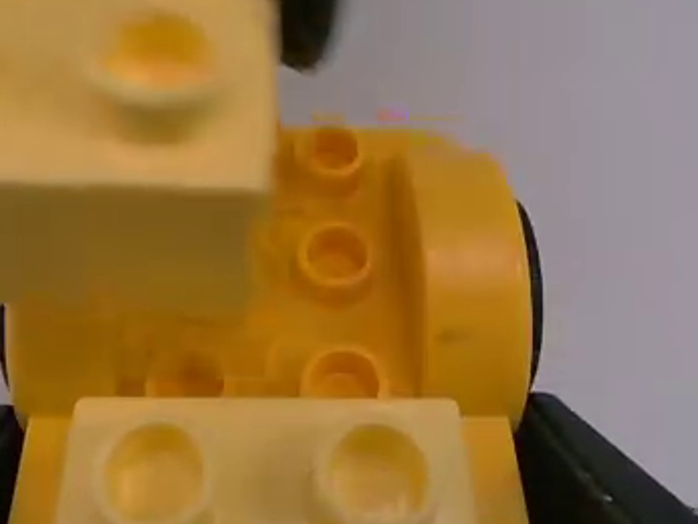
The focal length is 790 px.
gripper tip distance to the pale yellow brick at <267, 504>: 3.3 cm
